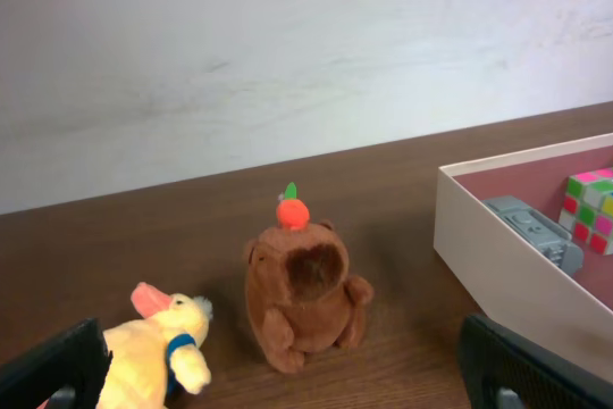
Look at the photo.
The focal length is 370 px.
- Project the fingertip-to-box @ (548, 306) vector onto the approach axis: how long is it?
- 9.9 centimetres
- Check: the multicoloured cube @ (604, 215) lies to the left of the end effector? Write 1 for yes and 0 for no.
- 0
- Measure the sideways offset of the box @ (548, 306) from the jaws.
- right 15.8 centimetres
- How far forward, along the gripper's axis, is the multicoloured cube @ (604, 215) from the tips of the jaws?
- 21.1 centimetres
